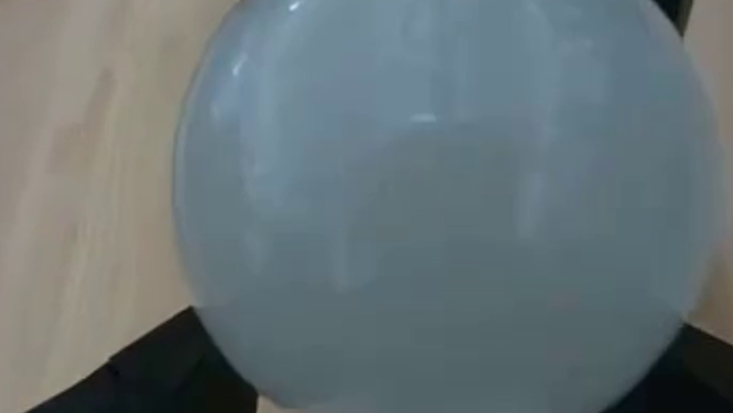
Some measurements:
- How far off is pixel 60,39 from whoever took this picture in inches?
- about 14.9 in
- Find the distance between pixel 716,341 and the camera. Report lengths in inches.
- about 3.2 in
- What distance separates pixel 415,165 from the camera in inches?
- about 2.8 in
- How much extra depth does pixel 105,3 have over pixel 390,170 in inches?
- about 12.2 in
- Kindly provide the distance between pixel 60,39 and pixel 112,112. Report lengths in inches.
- about 3.0 in
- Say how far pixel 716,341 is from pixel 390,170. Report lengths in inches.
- about 1.7 in
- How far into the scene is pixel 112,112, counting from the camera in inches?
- about 13.3 in
